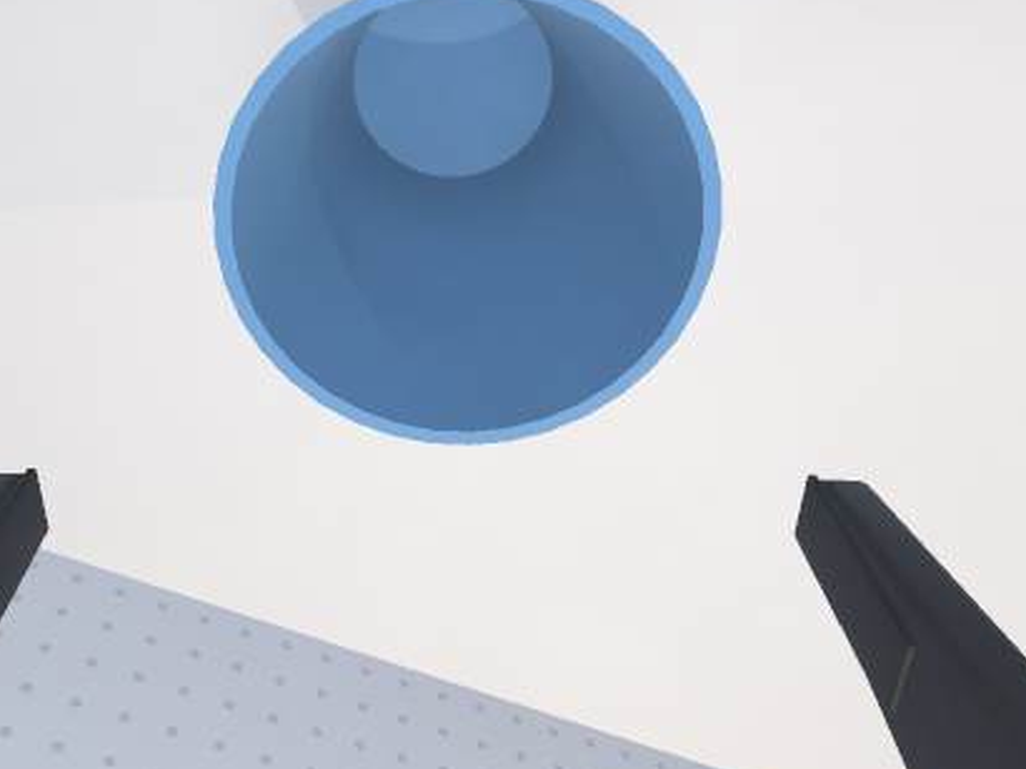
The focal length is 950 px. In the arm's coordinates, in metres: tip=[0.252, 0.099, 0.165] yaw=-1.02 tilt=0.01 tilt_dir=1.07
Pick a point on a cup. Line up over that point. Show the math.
Cup: at (466, 206)
Where the gripper would land: (426, 75)
Error right in the picture ~ 0.011 m
Error up in the picture ~ -0.030 m
Picture right, in the arm's axes = (cos(yaw), sin(yaw)) = (cos(-1.02), sin(-1.02)) = (0.523, -0.852)
Picture up, in the arm's axes = (-sin(yaw), cos(yaw)) = (0.852, 0.523)
Move = error right * picture right + error up * picture up = 0.011 * (0.523, -0.852) + (-0.030) * (0.852, 0.523) = (-0.020, -0.025) m
New position = tip + move = (0.252, 0.099) + (-0.020, -0.025) = (0.232, 0.074) m
Length of the move = sqrt((-0.020)**2 + (-0.025)**2) = 0.032 m
Lined up already (within 0.02 m)? 0.032 >= 0.02, so no
